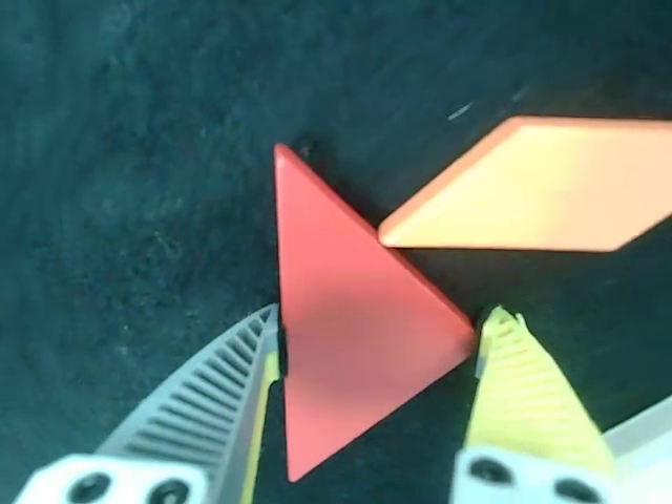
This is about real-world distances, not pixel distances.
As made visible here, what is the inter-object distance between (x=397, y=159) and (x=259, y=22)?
0.128 ft

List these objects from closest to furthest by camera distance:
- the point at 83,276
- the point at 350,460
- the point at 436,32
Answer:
the point at 436,32, the point at 83,276, the point at 350,460

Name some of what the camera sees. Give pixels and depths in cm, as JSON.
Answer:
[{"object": "red triangle", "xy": [347, 327], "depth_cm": 11.6}]

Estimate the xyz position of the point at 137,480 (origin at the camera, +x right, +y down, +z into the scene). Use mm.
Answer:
(-28, 34, 70)

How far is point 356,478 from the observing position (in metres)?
0.154

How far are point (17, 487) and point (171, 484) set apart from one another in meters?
0.134

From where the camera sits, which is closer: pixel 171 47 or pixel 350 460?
pixel 171 47

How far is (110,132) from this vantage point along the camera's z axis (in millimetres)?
104

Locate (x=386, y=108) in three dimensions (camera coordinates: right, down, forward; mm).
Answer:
(13, -29, 100)

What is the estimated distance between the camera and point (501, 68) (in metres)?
0.095

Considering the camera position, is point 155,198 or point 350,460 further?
point 350,460

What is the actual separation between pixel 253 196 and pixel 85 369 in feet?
0.243

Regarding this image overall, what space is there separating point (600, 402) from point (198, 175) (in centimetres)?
12.3

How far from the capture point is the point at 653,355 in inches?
4.92

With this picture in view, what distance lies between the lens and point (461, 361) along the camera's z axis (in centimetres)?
12.0

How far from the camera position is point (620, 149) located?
0.298ft

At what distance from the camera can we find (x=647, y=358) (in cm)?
12.5

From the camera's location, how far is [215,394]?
0.093m
